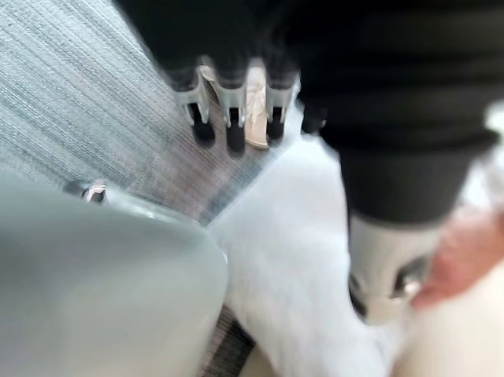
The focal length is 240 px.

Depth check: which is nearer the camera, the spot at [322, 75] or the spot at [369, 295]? the spot at [322, 75]
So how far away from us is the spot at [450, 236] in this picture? 24.6 cm
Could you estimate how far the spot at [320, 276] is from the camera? 25.9 cm
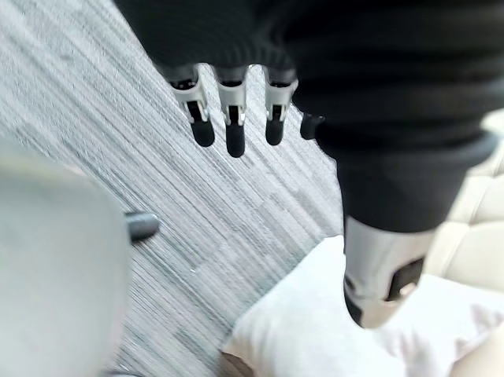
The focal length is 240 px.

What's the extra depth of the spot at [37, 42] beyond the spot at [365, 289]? 40.4 cm
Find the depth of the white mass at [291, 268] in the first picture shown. 28.5 cm
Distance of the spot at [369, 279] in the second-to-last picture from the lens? 8.1 cm
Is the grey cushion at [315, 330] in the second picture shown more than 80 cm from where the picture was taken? no
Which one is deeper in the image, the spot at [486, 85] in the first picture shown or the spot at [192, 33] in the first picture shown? the spot at [192, 33] in the first picture shown
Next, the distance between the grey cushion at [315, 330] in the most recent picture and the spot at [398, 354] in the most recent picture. 13.1 cm
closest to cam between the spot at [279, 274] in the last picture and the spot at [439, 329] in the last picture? the spot at [439, 329] in the last picture
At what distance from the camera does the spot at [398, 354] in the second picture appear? 35.3 cm
